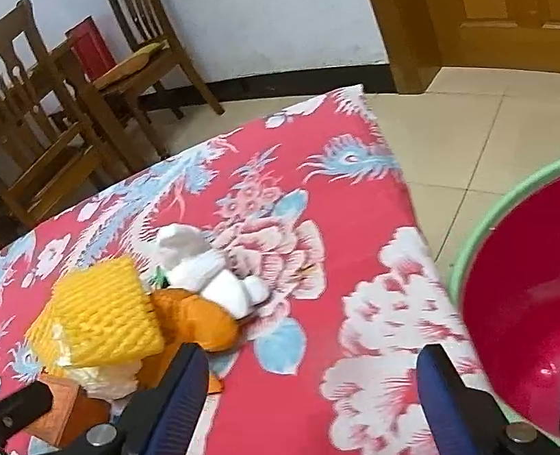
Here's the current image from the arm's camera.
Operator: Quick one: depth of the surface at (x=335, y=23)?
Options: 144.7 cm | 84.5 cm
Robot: 144.7 cm
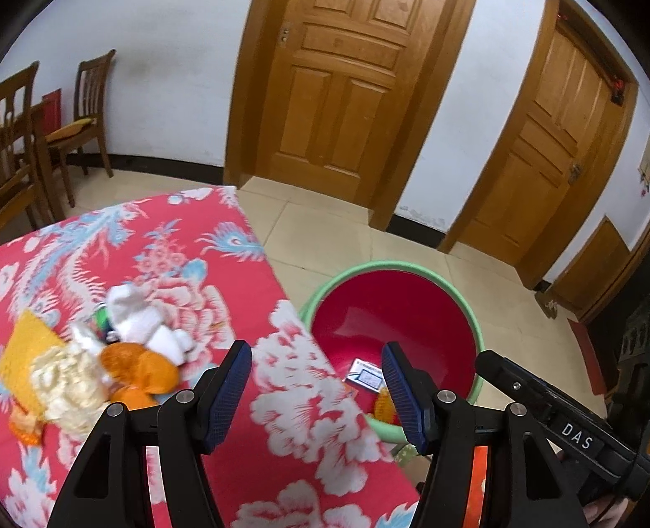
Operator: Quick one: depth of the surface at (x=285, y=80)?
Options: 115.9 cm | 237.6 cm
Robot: 115.9 cm
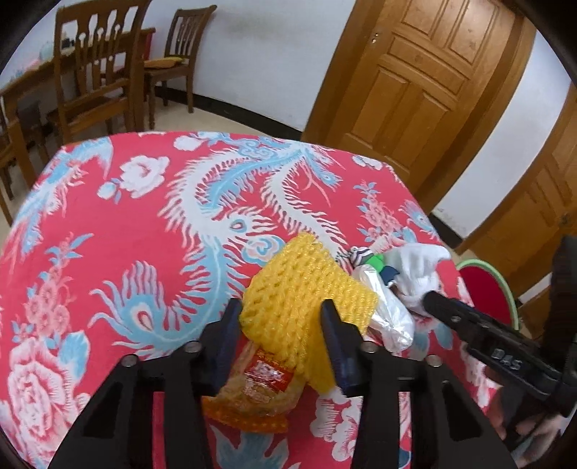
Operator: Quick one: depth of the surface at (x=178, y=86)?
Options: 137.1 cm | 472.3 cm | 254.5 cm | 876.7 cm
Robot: 137.1 cm
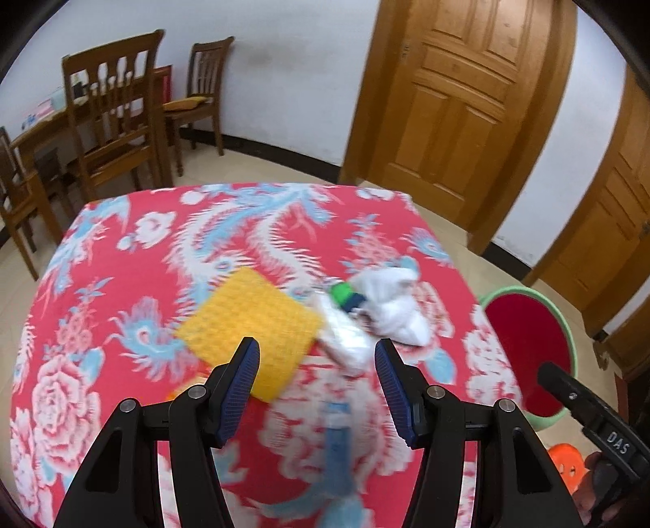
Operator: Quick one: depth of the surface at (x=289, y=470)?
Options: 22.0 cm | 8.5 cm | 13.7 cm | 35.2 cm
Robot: 13.7 cm
